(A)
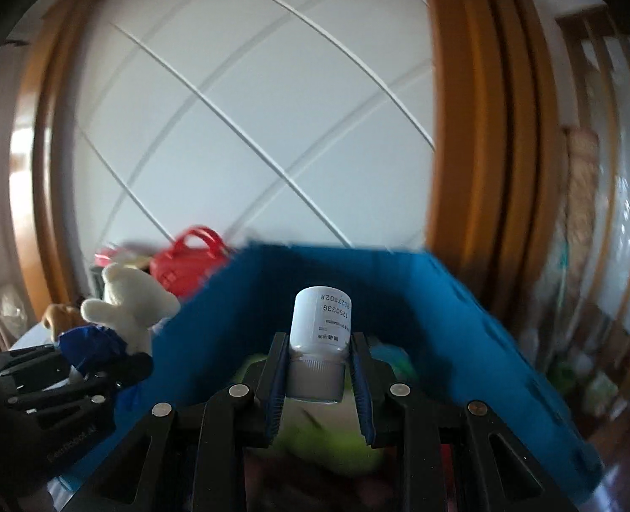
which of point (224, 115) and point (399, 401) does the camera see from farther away point (224, 115)
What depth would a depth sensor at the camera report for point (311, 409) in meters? 0.232 m
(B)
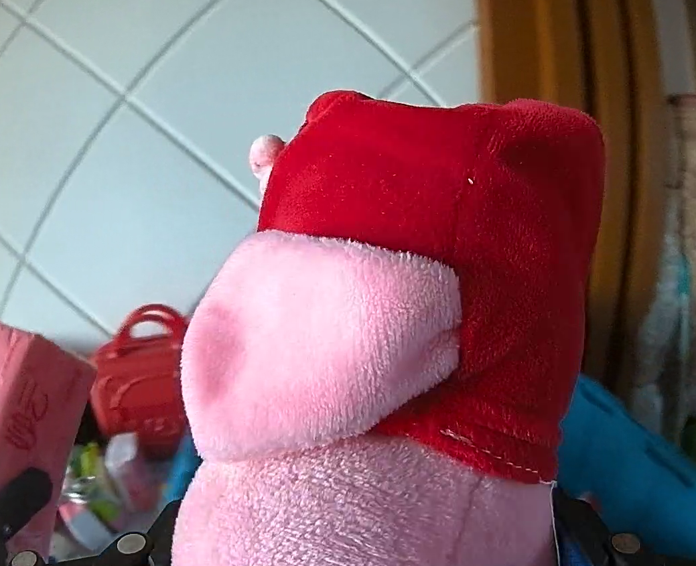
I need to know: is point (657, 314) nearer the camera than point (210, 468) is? no
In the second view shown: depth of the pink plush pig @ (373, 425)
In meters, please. 0.069 m
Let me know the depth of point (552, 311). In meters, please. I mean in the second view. 0.075 m
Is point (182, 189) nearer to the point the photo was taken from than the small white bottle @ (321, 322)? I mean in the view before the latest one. no
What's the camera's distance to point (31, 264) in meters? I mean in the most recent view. 0.744 m
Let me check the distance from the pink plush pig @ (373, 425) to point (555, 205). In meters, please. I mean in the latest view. 0.057 m
